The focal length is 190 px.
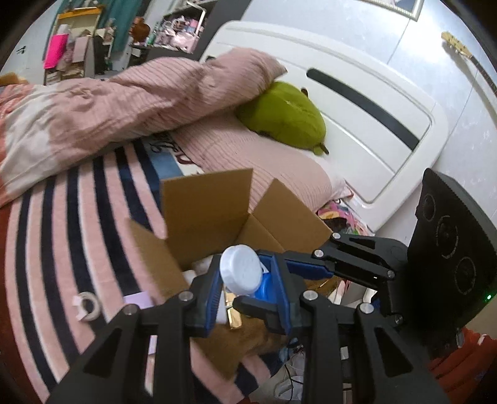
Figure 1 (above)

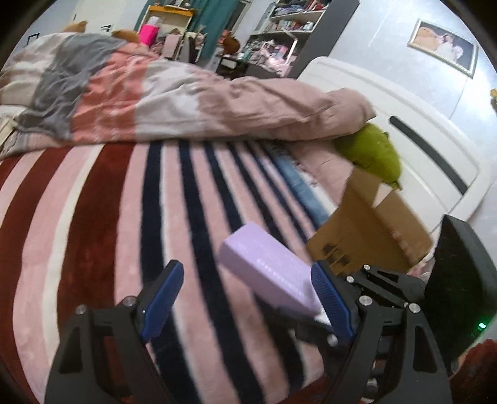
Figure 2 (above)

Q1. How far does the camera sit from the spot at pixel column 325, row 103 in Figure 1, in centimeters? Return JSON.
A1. {"result_cm": 62.0}

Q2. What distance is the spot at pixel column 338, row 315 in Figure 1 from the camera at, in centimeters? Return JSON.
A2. {"result_cm": 6.6}

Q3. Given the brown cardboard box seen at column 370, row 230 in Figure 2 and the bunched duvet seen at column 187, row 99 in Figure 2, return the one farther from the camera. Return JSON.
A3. {"result": "bunched duvet"}

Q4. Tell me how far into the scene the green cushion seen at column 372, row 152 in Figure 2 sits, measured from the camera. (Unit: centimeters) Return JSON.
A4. {"result_cm": 61.3}

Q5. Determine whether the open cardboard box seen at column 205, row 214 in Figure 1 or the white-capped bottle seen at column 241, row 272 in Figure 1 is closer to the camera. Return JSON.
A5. {"result": "white-capped bottle"}

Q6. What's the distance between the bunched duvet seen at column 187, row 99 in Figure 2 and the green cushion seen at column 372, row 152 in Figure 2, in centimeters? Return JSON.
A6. {"result_cm": 68.5}

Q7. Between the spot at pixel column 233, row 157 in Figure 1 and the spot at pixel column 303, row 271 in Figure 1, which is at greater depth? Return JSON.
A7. {"result": "spot at pixel column 233, row 157 in Figure 1"}

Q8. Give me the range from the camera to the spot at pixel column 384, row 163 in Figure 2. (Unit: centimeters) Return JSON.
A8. {"result_cm": 59.6}

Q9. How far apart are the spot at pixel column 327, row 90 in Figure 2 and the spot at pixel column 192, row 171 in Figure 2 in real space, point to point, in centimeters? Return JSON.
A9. {"result_cm": 116.6}

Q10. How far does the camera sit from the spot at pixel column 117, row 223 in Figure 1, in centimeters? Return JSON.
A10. {"result_cm": 28.9}

